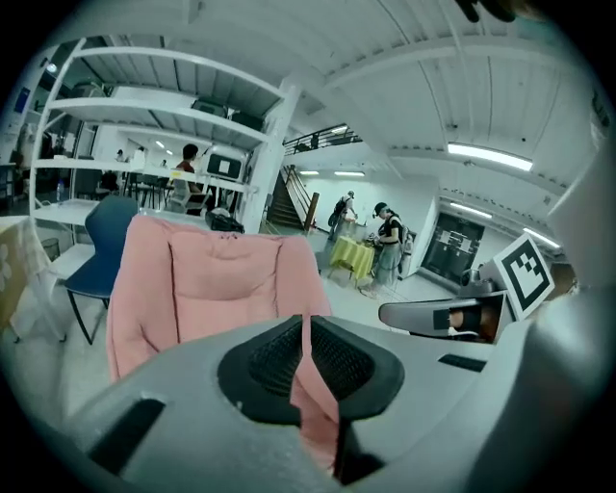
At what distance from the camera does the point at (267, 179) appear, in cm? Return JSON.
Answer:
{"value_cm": 140.3}
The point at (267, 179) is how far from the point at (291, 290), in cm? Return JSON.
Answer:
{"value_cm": 127.9}
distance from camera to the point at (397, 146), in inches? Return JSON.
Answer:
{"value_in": 89.8}
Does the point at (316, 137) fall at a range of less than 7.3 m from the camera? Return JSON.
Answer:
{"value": true}
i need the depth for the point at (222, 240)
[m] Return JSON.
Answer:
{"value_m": 0.421}
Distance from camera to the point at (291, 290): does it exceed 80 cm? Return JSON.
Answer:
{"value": false}
